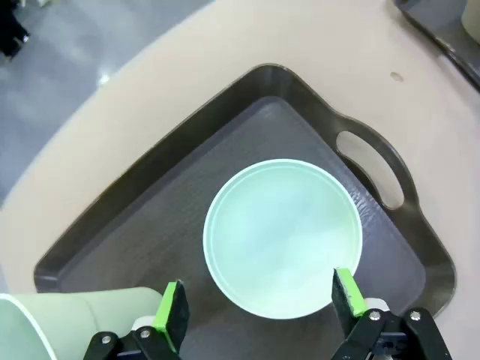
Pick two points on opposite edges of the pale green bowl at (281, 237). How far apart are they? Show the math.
Actual span: about 11.4 cm
Edges: (231, 300), (331, 175)
Span in the image = sqrt((331 - 231)^2 + (300 - 175)^2) = 160 px
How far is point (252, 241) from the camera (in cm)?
22.5
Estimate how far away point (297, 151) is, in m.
0.251
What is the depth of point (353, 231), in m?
0.179
